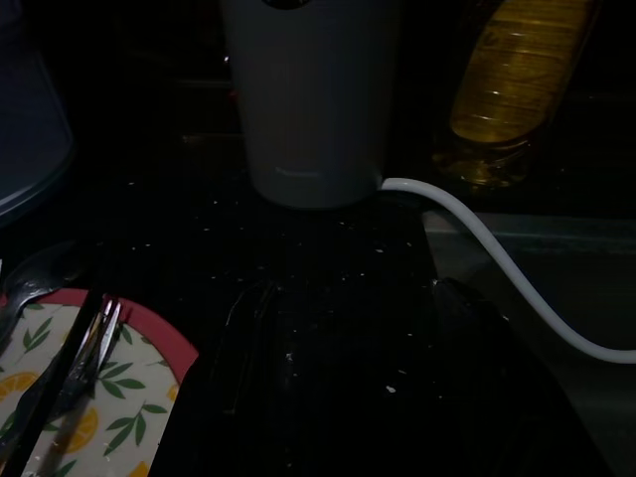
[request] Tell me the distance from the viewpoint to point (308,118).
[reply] about 24.4 centimeters
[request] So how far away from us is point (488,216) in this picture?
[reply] about 32.1 centimeters
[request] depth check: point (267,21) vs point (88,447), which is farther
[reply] point (267,21)
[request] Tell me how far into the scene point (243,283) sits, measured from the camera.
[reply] about 24.0 centimeters
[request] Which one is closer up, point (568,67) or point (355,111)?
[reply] point (355,111)
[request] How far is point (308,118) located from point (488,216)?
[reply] about 17.0 centimeters
